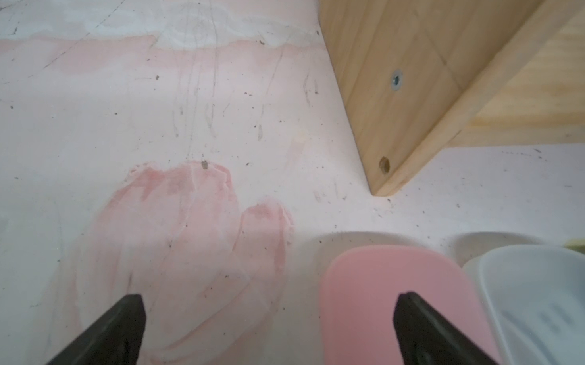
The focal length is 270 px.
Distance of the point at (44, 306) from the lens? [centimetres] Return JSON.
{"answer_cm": 12.2}
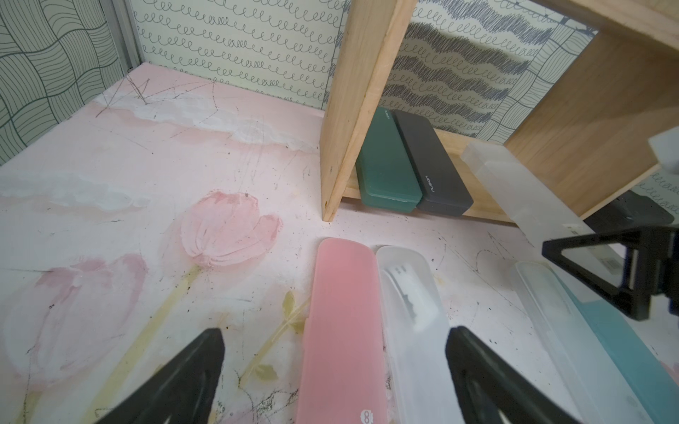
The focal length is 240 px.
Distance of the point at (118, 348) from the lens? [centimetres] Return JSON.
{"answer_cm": 19.2}
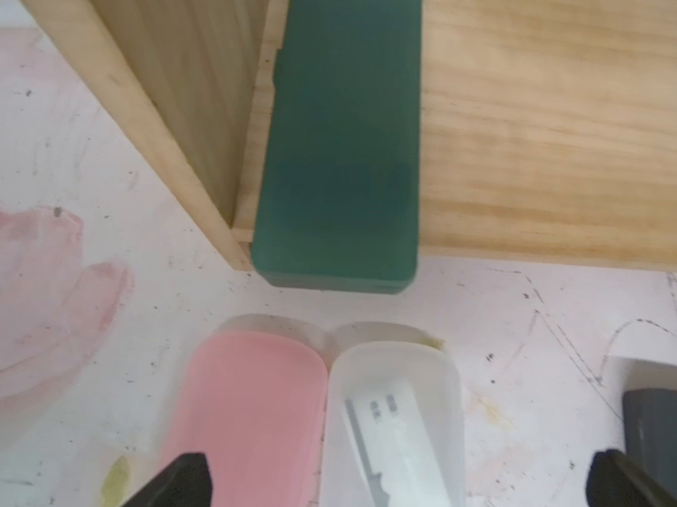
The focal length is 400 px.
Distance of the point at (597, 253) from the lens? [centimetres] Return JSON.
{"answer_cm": 19.3}
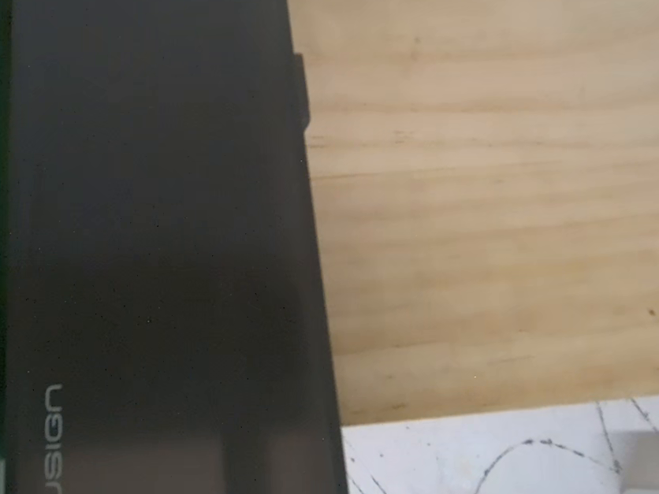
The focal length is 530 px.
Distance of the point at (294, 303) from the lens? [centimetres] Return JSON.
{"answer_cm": 11.4}
